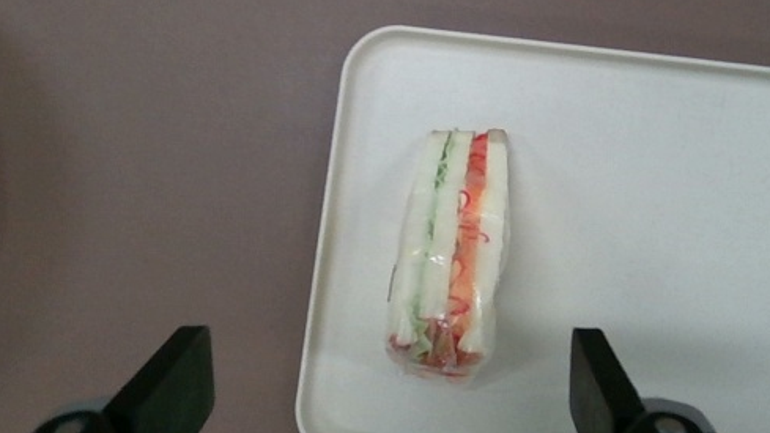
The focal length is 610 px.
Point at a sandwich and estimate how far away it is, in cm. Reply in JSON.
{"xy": [451, 254], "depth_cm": 31.6}
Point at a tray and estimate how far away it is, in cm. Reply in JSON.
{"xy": [720, 227], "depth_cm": 35.7}
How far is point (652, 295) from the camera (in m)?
0.36
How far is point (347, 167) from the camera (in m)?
0.38
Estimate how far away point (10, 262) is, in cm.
39.1
